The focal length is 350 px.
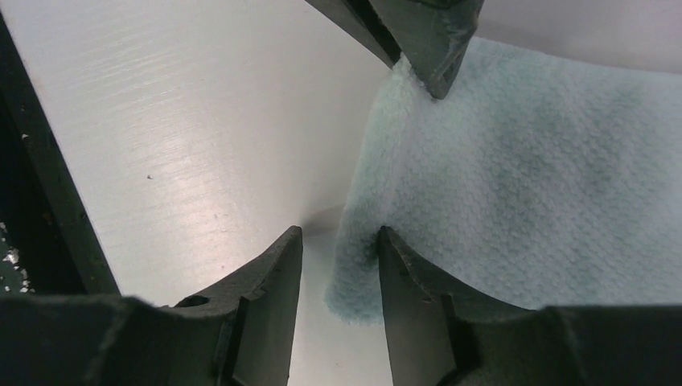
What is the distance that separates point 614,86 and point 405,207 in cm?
10.1

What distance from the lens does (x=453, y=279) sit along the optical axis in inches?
3.57

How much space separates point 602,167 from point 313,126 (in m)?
0.123

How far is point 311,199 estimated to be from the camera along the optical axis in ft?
0.496

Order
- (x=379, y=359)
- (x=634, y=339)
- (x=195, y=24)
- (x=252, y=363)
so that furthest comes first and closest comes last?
(x=379, y=359) > (x=195, y=24) > (x=252, y=363) > (x=634, y=339)

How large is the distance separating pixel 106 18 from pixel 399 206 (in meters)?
0.143

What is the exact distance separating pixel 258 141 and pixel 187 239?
54 mm

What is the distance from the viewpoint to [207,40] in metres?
0.142

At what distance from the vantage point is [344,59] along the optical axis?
0.144 m

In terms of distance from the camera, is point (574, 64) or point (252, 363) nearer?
point (252, 363)

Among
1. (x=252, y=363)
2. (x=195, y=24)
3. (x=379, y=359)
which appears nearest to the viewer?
(x=252, y=363)

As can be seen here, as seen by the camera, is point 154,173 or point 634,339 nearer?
point 634,339

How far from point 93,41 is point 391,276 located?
0.151 metres

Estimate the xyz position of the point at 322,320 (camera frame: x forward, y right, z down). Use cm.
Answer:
(15.8, -1.0, 5.8)

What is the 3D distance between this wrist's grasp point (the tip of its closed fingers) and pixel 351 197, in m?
0.016

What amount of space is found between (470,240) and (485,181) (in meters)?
0.026

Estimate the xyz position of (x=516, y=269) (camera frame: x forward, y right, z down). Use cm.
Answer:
(15.0, 7.5, 3.3)

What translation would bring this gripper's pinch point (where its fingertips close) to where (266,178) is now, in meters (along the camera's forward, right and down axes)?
(0.000, -0.032, -0.023)

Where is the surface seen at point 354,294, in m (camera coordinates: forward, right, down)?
(0.153, 0.005, 0.045)

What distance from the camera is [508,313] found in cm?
6.1

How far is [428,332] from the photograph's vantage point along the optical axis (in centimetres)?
6.2

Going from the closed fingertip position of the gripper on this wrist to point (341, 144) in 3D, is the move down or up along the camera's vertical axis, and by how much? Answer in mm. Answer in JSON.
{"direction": "up", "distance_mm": 38}

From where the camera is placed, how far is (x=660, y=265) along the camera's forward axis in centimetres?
14.9

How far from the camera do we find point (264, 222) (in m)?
0.152

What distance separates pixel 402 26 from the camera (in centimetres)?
7.7

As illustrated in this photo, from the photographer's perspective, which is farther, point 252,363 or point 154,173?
point 154,173

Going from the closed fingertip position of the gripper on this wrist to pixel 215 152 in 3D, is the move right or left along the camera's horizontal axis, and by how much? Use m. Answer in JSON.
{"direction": "left", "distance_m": 0.053}
